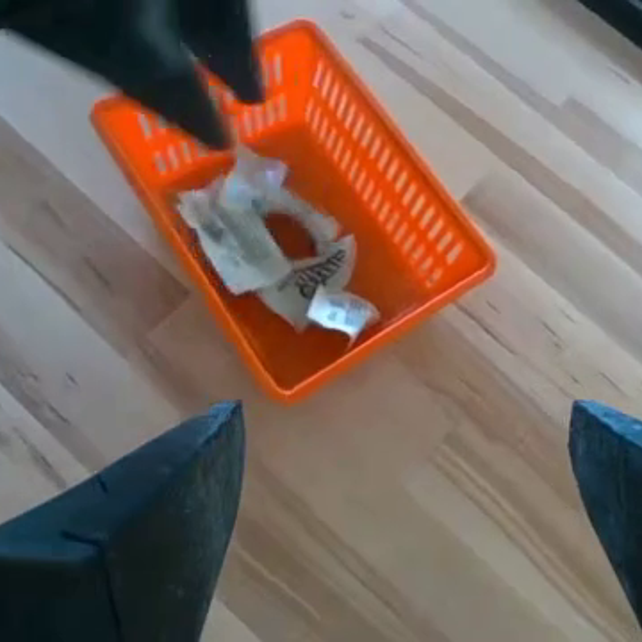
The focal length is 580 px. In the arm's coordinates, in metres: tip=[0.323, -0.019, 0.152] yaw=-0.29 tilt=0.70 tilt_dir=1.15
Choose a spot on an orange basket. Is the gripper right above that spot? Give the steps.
Orange basket: pixel (321, 127)
Spot straight below the gripper: (342, 482)
Gap right in the image ≈ -0.014 m
Gap up in the image ≈ 0.179 m
Image right, in the arm's axes = (cos(yaw), sin(yaw)) = (cos(-0.29), sin(-0.29)) = (0.958, -0.286)
Image up, in the arm's axes = (-sin(yaw), cos(yaw)) = (0.286, 0.958)
Move = gap right * image right + gap up * image up = -0.014 * (0.958, -0.286) + 0.179 * (0.286, 0.958) = (0.038, 0.175) m
New position = tip + move = (0.323, -0.019) + (0.038, 0.175) = (0.361, 0.156) m
Distance to move = sqrt(0.038^2 + 0.175^2) = 0.179 m
Lined up (within 0.02 m)? 0.179 >= 0.02, so no
